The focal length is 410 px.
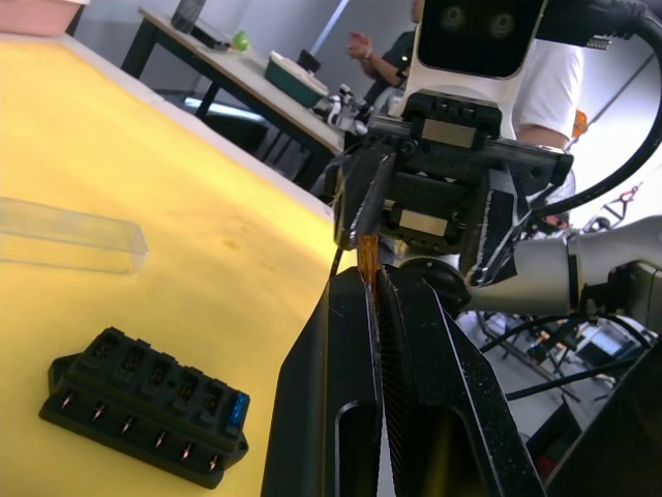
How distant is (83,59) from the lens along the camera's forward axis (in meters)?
0.63

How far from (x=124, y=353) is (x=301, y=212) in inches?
17.19

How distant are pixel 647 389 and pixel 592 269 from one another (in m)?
0.10

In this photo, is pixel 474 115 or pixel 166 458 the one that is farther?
pixel 166 458

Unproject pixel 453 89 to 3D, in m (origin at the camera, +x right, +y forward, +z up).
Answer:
(0.049, 0.156, 0.059)

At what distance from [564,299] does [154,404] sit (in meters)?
0.30

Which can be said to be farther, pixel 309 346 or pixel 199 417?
pixel 199 417

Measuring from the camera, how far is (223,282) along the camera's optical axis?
1.171 feet

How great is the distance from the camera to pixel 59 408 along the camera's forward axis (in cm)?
18.4

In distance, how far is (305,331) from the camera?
2.78 inches

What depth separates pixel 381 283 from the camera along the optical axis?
84 mm

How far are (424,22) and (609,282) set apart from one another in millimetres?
253

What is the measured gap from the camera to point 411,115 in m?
0.16

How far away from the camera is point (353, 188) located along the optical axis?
0.13 meters

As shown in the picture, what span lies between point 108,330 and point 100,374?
25 millimetres

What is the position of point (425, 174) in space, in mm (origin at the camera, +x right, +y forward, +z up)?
(38, 157, 27)

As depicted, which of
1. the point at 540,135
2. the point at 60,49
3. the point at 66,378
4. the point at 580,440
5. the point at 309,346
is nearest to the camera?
the point at 309,346

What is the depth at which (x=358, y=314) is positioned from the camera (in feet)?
0.23

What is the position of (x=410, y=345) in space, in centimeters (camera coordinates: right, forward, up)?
(1.3, 6.5, -1.6)

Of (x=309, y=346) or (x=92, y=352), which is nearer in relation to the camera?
(x=309, y=346)

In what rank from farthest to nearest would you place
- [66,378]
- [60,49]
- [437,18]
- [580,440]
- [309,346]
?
[60,49] > [580,440] > [66,378] > [437,18] > [309,346]

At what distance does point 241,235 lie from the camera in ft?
1.47

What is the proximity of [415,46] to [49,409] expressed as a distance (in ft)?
0.73
